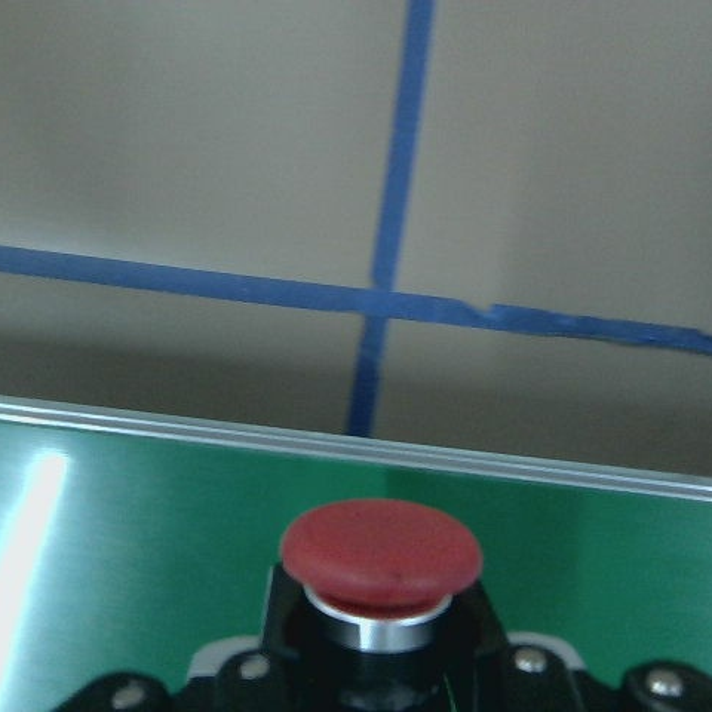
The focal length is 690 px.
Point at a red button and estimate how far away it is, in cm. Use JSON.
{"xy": [380, 552], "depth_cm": 13.8}
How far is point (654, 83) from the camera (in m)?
0.248
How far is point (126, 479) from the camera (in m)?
0.201
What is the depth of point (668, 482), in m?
0.198
